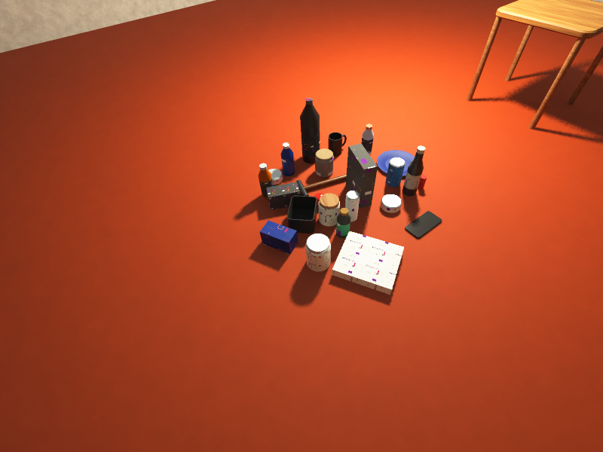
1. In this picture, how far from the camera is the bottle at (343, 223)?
1.18 m
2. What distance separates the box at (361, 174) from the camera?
1.23 m
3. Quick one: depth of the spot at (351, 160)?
1.30 m
